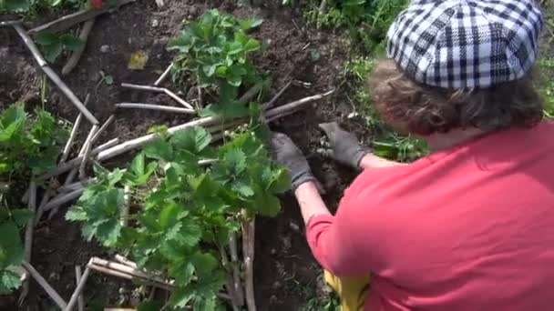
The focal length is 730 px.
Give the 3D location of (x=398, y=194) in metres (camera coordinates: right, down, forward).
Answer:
(0.26, 0.08, 1.55)

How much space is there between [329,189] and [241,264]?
41 cm

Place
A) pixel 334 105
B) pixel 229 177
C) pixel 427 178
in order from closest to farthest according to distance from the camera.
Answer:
pixel 427 178 → pixel 229 177 → pixel 334 105

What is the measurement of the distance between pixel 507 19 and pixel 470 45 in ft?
0.30

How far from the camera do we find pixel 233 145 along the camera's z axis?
230cm

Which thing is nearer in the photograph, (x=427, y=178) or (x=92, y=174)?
(x=427, y=178)

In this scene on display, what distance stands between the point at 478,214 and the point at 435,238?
10 cm

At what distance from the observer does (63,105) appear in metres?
2.65

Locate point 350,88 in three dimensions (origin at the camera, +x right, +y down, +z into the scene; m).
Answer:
(0.27, -0.24, 2.66)

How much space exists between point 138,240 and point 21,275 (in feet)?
1.67

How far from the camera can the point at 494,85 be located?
150cm

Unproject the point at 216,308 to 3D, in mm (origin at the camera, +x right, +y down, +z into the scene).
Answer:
(-189, 478, 2264)

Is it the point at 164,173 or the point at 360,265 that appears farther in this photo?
the point at 164,173

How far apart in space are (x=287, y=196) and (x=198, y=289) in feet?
1.59

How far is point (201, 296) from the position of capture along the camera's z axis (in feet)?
7.22

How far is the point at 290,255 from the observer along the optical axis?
248 cm

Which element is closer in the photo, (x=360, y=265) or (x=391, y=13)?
(x=360, y=265)

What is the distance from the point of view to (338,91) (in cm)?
265

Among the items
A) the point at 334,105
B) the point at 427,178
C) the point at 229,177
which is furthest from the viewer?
the point at 334,105

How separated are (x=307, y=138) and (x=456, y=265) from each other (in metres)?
1.15

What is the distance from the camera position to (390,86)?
1629mm

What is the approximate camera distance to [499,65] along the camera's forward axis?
147 centimetres

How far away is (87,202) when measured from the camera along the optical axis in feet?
7.31
